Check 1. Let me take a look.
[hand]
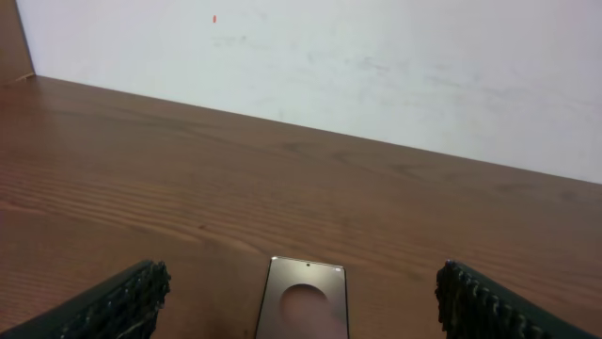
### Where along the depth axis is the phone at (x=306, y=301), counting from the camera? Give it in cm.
Approximately 28 cm.

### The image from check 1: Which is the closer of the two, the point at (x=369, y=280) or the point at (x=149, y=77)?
The point at (x=369, y=280), by the look of it.

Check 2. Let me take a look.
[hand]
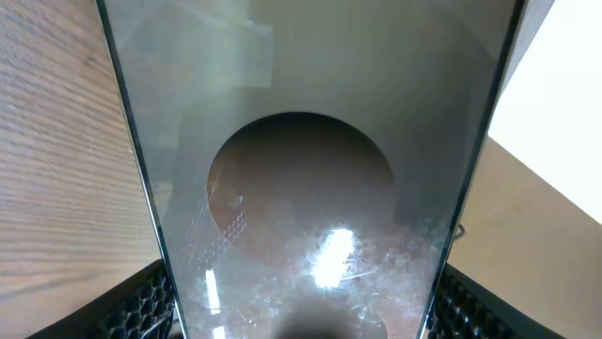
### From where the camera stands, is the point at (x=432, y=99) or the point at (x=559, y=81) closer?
The closer one is the point at (x=432, y=99).

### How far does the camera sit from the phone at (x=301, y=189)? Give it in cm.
The depth is 8 cm.

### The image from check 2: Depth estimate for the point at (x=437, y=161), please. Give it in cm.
Its depth is about 8 cm.

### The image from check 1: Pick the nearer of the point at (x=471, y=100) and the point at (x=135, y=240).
I'd say the point at (x=135, y=240).

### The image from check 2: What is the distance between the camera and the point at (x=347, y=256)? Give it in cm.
Its depth is about 9 cm.

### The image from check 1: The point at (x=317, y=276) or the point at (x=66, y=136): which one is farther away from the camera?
Looks like the point at (x=66, y=136).

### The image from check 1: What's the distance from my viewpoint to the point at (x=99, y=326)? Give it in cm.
The camera is 7 cm from the point at (x=99, y=326).

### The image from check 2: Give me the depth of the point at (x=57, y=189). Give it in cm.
About 15 cm.

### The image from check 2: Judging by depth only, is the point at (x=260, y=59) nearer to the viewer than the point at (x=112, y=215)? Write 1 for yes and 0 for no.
1

